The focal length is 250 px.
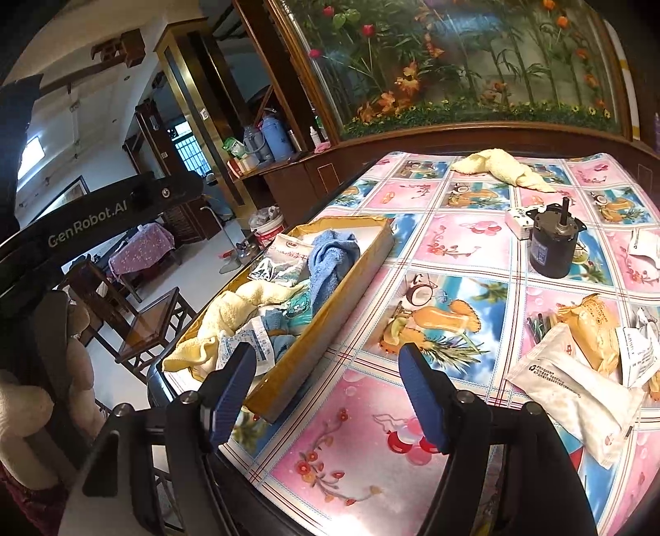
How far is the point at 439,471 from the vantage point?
128 millimetres

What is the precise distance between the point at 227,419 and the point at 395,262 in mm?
289

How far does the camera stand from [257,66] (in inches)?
67.46

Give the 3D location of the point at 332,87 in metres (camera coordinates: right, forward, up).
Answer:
(0.032, 1.246, 1.188)

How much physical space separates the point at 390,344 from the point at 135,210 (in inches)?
8.92

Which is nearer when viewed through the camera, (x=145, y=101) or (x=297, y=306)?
(x=297, y=306)

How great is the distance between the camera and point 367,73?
42.08 inches

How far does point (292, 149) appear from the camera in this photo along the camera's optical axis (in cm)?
164.6

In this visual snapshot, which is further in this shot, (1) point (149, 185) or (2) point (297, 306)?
(2) point (297, 306)

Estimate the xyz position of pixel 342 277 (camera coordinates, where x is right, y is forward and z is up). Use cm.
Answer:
(1.7, 28.2, 0.2)

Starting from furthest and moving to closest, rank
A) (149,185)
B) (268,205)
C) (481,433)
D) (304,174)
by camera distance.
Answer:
(268,205) > (304,174) > (149,185) > (481,433)

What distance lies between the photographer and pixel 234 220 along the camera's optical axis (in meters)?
3.551

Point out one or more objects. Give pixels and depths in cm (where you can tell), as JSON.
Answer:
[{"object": "yellow towel", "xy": [231, 309], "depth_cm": 28.2}, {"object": "shallow yellow-rimmed tray", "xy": [326, 330], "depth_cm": 24.4}, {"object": "black motor", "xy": [555, 248]}, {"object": "blue towel", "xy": [330, 256], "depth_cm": 28.6}, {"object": "table", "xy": [351, 454], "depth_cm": 16.3}]

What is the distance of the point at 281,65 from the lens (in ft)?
4.104

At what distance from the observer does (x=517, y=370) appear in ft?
0.480

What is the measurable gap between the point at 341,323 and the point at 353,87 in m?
1.509

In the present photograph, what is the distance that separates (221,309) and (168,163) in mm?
3820

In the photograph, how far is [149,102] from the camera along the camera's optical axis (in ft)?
7.602
